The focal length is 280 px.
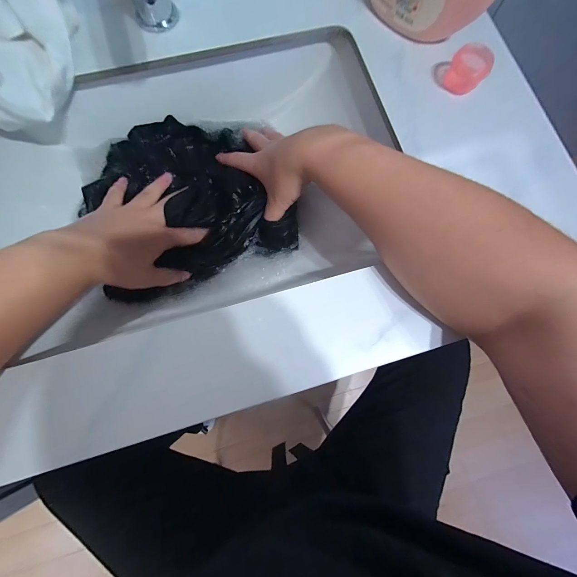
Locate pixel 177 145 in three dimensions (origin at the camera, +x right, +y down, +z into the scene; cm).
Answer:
(-15.9, -20.5, 40.3)

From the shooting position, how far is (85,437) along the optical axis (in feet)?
0.80

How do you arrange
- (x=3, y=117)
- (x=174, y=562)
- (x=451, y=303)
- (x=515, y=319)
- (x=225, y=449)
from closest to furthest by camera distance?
(x=515, y=319)
(x=451, y=303)
(x=3, y=117)
(x=174, y=562)
(x=225, y=449)

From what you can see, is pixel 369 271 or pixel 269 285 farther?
pixel 269 285

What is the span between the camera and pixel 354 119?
0.37 m

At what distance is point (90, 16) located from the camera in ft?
1.09

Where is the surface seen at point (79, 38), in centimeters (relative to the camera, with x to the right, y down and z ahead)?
(-24.6, -29.3, 33.0)

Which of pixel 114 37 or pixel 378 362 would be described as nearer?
pixel 378 362

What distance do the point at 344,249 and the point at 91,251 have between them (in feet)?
0.91

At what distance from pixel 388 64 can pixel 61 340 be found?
1.610ft

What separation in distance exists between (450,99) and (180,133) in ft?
1.16

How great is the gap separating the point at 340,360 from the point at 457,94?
329mm

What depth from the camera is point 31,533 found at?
967mm

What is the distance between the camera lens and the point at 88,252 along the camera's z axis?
0.886ft

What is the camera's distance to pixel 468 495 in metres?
1.01

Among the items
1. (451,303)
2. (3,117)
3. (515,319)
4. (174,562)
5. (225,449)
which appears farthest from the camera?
(225,449)

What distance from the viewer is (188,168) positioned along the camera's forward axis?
0.39m

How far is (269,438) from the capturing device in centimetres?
100.6

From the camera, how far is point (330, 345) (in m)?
0.26

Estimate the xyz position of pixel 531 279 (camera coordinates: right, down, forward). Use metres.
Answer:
(0.162, -0.006, 0.187)

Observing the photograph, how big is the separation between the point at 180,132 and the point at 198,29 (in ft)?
0.40

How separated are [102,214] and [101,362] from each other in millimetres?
164

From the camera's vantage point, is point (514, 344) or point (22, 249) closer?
point (514, 344)
